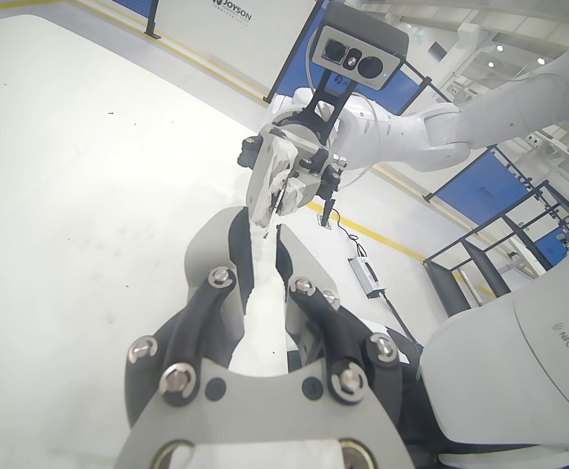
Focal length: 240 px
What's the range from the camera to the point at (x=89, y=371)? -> 0.17 meters.
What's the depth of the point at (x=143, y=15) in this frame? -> 2.22 meters.
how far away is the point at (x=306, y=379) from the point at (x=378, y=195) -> 3.09 meters.
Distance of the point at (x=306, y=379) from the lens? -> 0.07 meters.
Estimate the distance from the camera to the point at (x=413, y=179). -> 3.80 meters.
